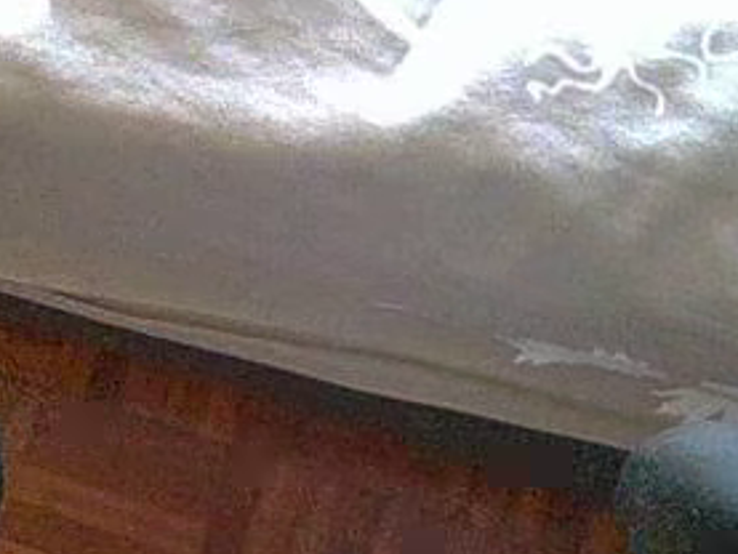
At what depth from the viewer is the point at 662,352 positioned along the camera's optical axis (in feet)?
1.109

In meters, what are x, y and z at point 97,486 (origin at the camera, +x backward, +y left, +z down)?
(-0.647, 0.169, 0.131)

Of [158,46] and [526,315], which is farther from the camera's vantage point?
[526,315]

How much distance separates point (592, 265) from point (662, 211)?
0.024 m

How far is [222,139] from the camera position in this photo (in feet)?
0.956

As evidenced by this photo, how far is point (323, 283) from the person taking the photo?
1.128ft

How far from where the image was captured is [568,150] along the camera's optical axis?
28.3cm

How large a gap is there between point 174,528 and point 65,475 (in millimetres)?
77

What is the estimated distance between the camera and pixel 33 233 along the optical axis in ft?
1.183

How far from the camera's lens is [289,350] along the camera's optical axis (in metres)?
0.406

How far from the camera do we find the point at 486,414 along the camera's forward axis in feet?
1.385

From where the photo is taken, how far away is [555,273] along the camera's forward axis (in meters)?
0.309

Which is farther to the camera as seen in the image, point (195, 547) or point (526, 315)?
point (195, 547)

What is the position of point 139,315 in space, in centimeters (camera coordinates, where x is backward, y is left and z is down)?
(-41.2, 8.9, 1.6)

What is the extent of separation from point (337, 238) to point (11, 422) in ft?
1.329

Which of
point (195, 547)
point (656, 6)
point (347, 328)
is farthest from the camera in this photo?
point (195, 547)

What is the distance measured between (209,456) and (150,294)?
286mm

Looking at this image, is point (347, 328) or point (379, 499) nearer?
point (347, 328)

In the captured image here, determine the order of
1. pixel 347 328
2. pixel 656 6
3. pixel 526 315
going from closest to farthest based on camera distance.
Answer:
pixel 656 6
pixel 526 315
pixel 347 328

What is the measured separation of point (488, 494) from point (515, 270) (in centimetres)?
37.6

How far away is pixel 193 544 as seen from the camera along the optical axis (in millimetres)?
646

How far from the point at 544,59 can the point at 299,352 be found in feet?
0.548

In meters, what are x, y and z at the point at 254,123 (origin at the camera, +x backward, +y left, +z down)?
(-0.288, 0.030, -0.040)
